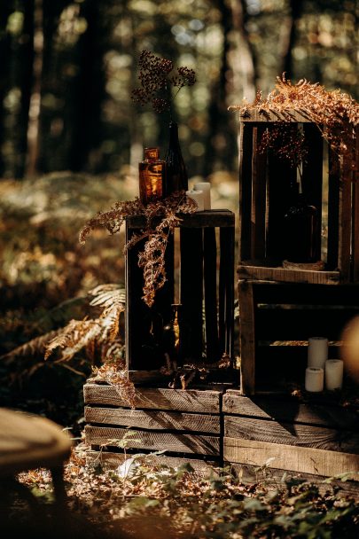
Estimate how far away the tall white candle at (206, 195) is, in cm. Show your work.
Opposite edges: (204, 181), (205, 210)
Real size ≈ 16.5 cm
Apparent size = √((205 − 204)² + (210 − 181)²) = 29 px
Focal length ≈ 670 px
Distance from the camera = focal length × real size ÷ apparent size = 670 × 16.5 ÷ 29 = 381.2 cm
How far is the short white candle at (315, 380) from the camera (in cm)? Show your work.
Opposite edges: (314, 367), (314, 392)
Real size ≈ 14.2 cm
Apparent size = 392 − 367 = 25 px
Distance from the camera = focal length × real size ÷ apparent size = 670 × 14.2 ÷ 25 = 380.6 cm
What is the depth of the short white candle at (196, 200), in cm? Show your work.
Opposite edges: (190, 190), (203, 210)
Real size ≈ 14.2 cm
Apparent size = √((203 − 190)² + (210 − 190)²) = 24 px
Distance from the camera = focal length × real size ÷ apparent size = 670 × 14.2 ÷ 24 = 396.4 cm
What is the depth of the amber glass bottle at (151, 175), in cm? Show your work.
Opposite edges: (151, 147), (151, 202)
Real size ≈ 31.9 cm
Apparent size = 202 − 147 = 55 px
Distance from the camera = focal length × real size ÷ apparent size = 670 × 31.9 ÷ 55 = 388.6 cm
